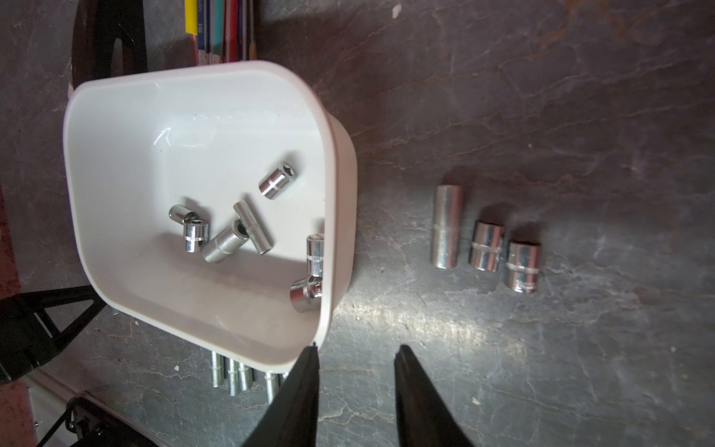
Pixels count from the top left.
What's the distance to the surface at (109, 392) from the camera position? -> 0.382 meters
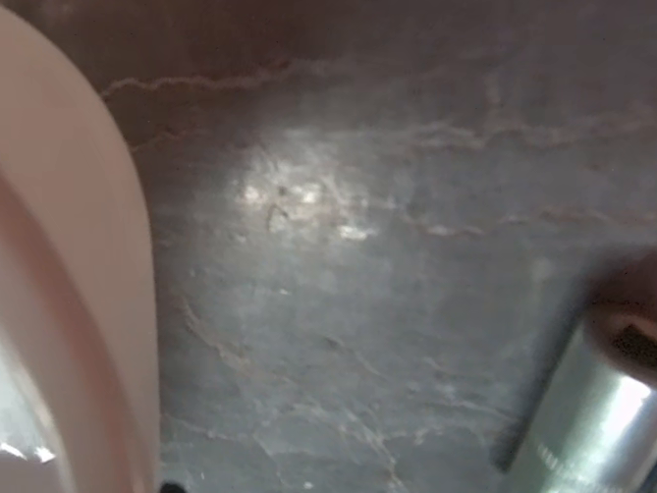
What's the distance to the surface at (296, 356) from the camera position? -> 0.138 meters
